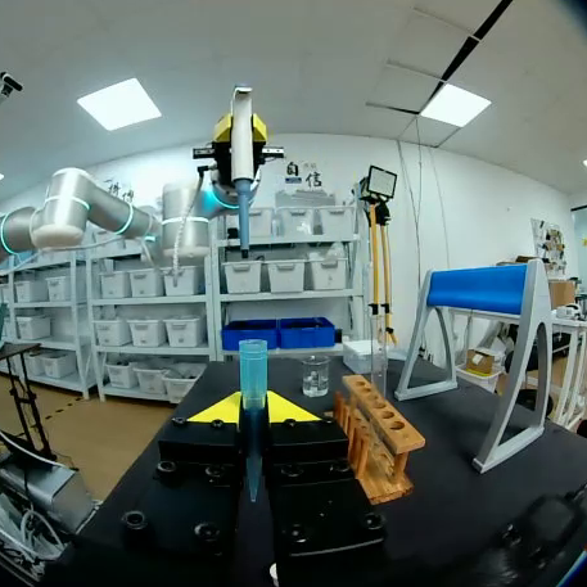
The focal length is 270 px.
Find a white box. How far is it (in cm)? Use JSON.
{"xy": [243, 275], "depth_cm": 198.5}
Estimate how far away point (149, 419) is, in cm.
187.6
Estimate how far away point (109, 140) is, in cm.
226.7
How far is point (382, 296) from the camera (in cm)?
241.5
